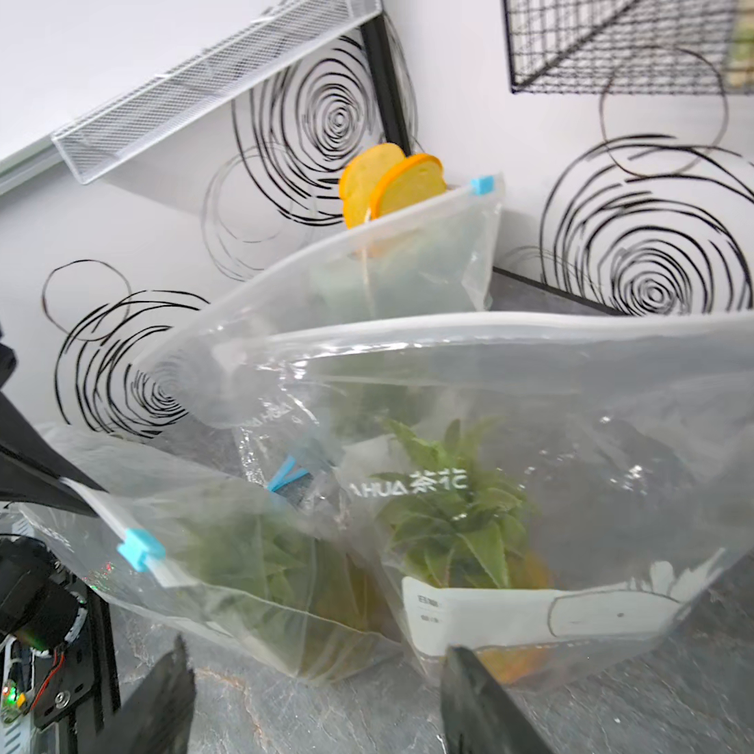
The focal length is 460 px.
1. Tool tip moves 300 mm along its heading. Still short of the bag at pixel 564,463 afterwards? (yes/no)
No.
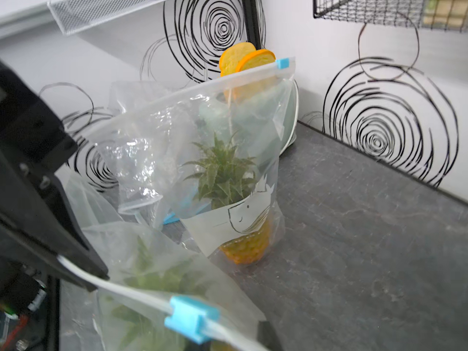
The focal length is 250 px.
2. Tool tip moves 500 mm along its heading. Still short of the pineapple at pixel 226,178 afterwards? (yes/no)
No.
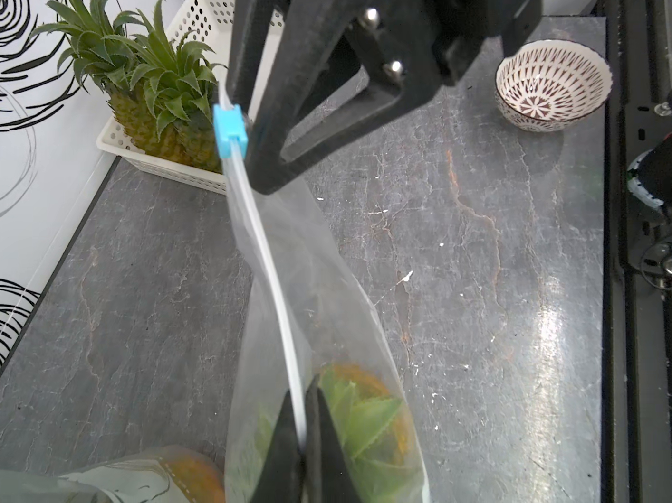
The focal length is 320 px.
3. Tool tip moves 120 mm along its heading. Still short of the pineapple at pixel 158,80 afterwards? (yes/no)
Yes.
